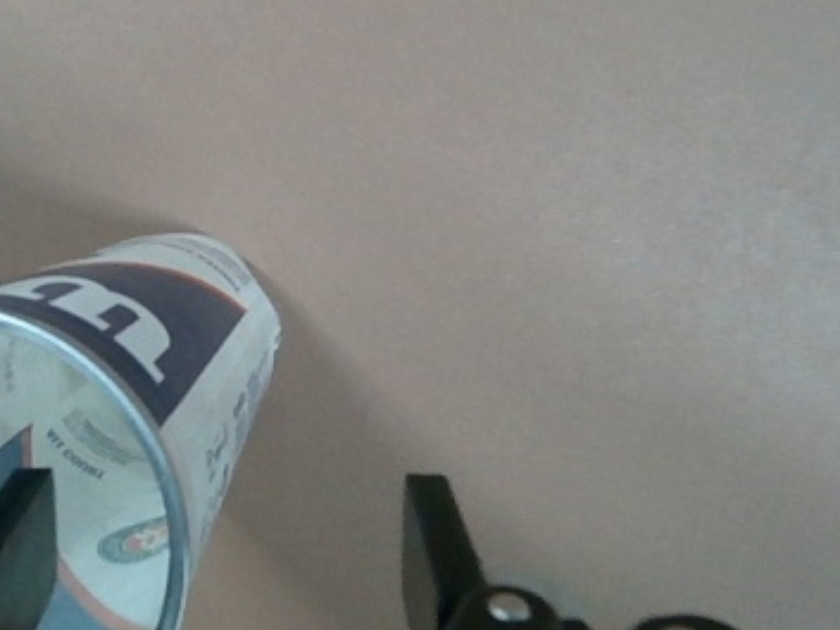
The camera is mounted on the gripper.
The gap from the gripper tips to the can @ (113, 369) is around 1.6 in.
